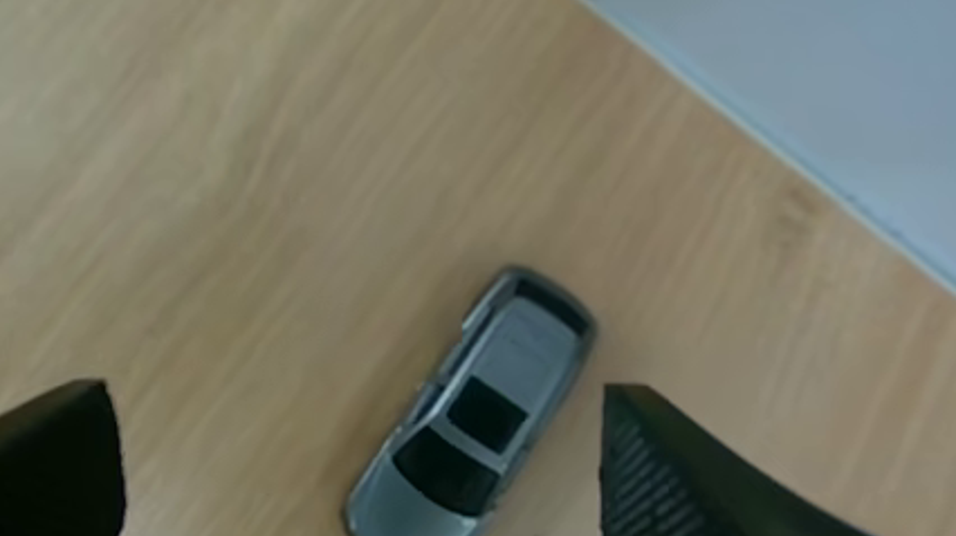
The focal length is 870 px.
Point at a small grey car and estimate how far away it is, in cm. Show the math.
Location: (474, 422)
Edge pixels: (417, 394), (524, 460)
Size in the image = sqrt((524 - 417)^2 + (460 - 394)^2) = 126 px
True size: about 2.4 cm
Depth = focal length * true size / size in the image = 870 * 2.4 / 126 = 16.6 cm
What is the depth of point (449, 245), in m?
0.194
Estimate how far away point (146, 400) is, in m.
0.178
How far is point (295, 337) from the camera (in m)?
0.185
